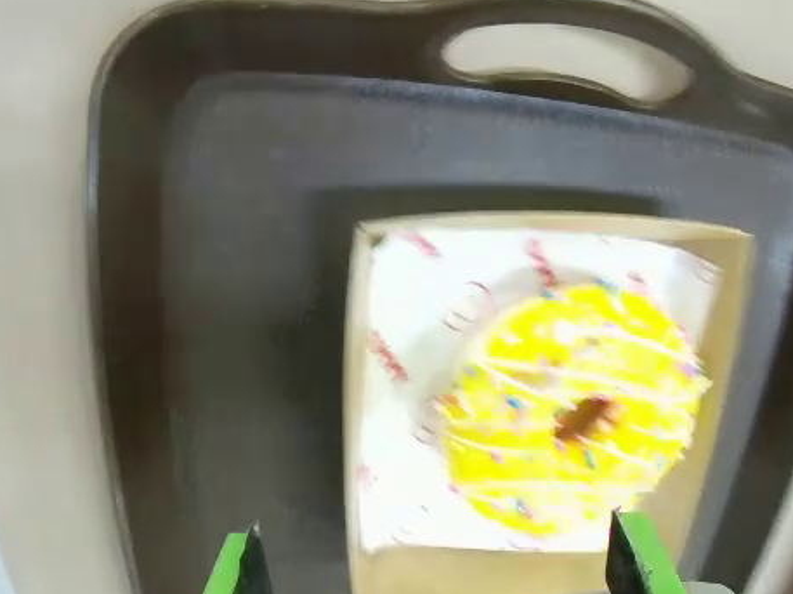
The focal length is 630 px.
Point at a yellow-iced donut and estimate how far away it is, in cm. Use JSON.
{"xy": [570, 410], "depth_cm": 19.8}
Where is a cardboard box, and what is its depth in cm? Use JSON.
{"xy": [403, 586], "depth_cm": 22.7}
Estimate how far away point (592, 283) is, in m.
0.206
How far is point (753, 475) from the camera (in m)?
0.283
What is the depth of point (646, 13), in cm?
16.7
